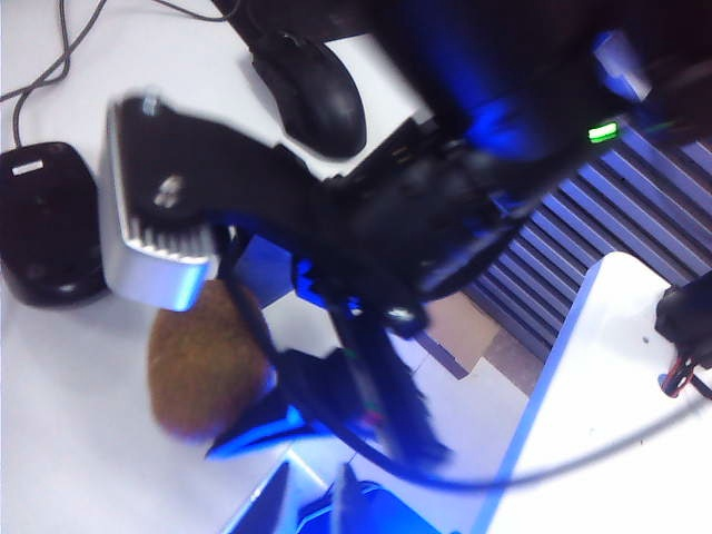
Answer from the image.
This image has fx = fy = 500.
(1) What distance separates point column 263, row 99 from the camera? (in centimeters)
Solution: 38.4 cm.
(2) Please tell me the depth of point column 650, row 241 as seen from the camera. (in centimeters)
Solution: 93.2 cm.
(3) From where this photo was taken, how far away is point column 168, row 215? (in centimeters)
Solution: 12.5 cm.
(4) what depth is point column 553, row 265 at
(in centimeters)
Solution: 108.5 cm.
